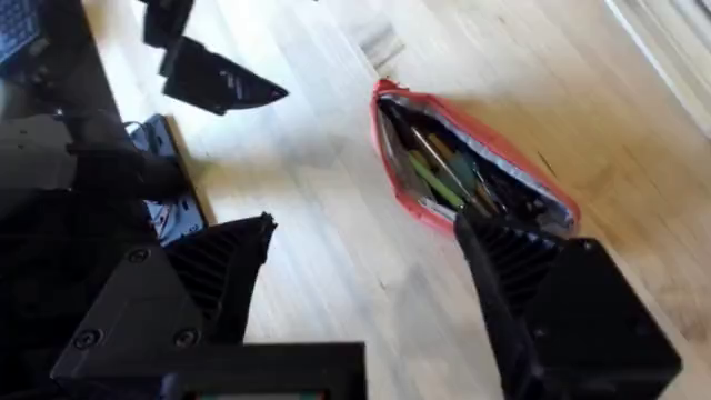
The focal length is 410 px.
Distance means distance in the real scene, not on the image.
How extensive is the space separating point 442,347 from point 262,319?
21.2cm

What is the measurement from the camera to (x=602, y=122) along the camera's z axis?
39.9cm

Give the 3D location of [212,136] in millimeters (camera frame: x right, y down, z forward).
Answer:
(-203, -80, 561)

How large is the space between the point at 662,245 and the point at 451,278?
0.19m

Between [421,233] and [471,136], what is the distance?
12.2 cm

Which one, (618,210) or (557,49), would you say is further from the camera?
(557,49)

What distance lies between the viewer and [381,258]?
17.70 inches

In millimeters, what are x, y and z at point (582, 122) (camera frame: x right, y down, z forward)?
(222, -71, 406)

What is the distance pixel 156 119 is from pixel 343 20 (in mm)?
305

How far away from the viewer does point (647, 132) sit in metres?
0.39

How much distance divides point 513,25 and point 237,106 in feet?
1.04

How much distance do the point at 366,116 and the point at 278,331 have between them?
10.81 inches

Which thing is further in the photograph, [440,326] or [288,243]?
[288,243]

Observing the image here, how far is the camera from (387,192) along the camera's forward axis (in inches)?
18.16

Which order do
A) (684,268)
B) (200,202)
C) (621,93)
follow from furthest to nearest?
(200,202) > (621,93) > (684,268)

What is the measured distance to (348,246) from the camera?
46.5cm

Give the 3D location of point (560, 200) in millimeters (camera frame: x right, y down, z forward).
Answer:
(164, 5, 334)

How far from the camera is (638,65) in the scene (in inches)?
15.68

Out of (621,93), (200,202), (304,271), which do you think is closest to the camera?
(621,93)

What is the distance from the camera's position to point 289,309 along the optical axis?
475 mm

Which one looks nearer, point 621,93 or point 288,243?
point 621,93

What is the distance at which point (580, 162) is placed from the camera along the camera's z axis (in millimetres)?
400

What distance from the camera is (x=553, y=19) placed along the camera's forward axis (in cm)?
43.5
